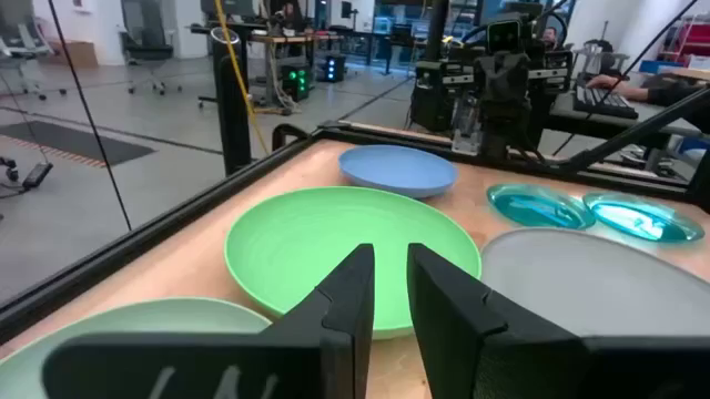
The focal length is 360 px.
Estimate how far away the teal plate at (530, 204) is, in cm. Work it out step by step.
Real size ≈ 15.1 cm
Edges: (491, 203), (588, 209)
Size in pixels = sqrt((588 - 491)^2 + (209 - 203)^2) = 97 px
Depth = focal length * real size / size in pixels = 360 * 15.1 / 97 = 56.0 cm
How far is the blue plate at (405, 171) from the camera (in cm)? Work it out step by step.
Real size ≈ 19.1 cm
Edges: (340, 156), (453, 182)
Size in pixels = sqrt((453 - 340)^2 + (182 - 156)^2) = 116 px
Depth = focal length * real size / size in pixels = 360 * 19.1 / 116 = 59.3 cm
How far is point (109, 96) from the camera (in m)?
4.264
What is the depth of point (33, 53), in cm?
400.5
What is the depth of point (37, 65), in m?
4.720
